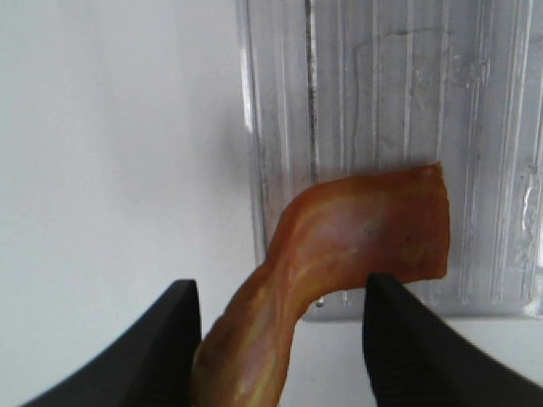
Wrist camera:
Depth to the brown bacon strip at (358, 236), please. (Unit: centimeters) roughly 17.4 cm
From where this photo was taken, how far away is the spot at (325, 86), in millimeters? roughly 163 mm
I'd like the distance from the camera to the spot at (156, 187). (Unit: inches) roughly 7.0 in
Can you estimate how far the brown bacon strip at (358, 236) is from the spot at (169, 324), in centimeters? roughly 9.5 cm
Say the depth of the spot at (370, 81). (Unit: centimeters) roughly 16.1 cm
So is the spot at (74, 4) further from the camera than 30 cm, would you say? no
